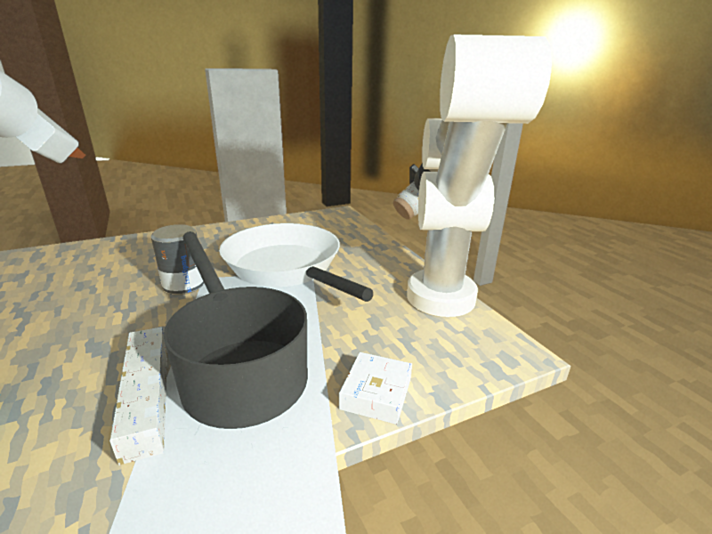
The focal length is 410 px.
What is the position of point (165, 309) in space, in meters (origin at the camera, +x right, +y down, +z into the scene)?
(-0.323, 0.072, 0.700)

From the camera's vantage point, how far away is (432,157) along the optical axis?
0.762m

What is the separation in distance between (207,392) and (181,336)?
0.369 feet

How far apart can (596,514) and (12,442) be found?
1.207 meters

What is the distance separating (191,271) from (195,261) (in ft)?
0.371

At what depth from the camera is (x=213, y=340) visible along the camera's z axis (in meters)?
0.589

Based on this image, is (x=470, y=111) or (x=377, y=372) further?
(x=377, y=372)

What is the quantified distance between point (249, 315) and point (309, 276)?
174mm

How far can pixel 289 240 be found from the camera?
94.1 centimetres

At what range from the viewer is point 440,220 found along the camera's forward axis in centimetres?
63.1

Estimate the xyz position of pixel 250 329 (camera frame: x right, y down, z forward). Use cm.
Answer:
(-15.7, 9.3, 61.0)

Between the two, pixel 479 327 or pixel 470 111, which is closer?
pixel 470 111

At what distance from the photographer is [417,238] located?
257.2 cm

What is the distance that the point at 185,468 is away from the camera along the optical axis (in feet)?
1.414

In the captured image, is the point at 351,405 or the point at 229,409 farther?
the point at 351,405

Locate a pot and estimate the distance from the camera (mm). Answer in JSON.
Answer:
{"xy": [236, 340], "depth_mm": 612}

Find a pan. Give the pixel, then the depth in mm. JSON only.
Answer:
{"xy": [287, 255], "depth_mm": 887}

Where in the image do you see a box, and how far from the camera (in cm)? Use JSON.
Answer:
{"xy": [141, 398], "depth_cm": 46.6}

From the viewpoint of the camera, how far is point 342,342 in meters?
0.628

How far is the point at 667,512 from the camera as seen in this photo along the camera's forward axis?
1033 millimetres
